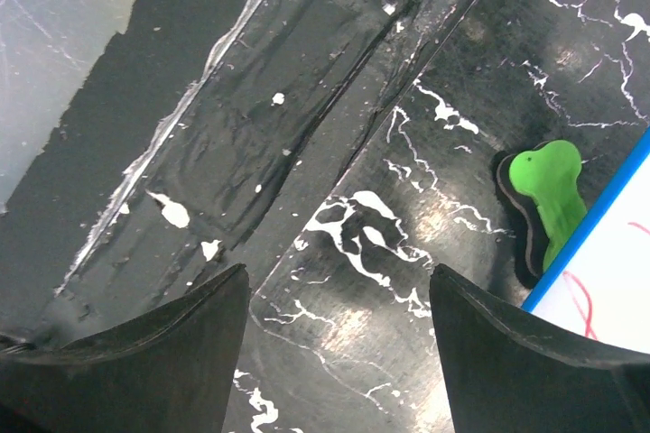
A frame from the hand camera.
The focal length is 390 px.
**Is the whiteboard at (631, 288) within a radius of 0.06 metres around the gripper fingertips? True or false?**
false

